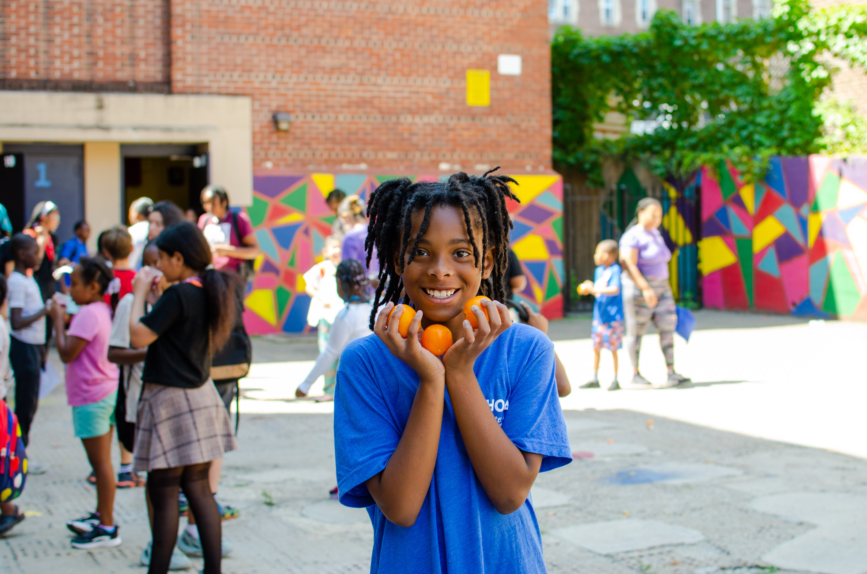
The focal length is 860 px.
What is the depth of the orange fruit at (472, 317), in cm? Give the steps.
Opposite edges: (476, 295), (476, 329)
Real size: about 7.1 cm
Size in pixels = 329 - 295 = 34 px
Depth = focal length * real size / size in pixels = 860 * 7.1 / 34 = 179.6 cm
